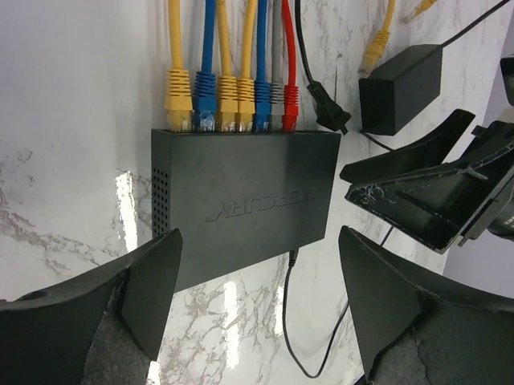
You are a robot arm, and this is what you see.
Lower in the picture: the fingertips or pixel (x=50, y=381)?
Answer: pixel (x=50, y=381)
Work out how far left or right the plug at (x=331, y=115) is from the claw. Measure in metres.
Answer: right 0.059 metres
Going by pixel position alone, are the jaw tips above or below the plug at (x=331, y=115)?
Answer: below
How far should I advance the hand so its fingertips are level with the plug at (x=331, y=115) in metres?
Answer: 0.132 metres
